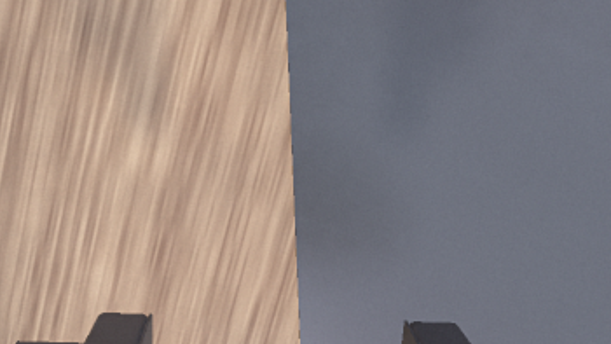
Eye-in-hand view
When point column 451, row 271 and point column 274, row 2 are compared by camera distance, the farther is point column 451, row 271.
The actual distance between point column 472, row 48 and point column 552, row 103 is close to 33 mm.
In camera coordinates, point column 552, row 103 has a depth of 172 mm.
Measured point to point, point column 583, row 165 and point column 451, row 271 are 56 mm apart.
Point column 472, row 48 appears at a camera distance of 165 mm.
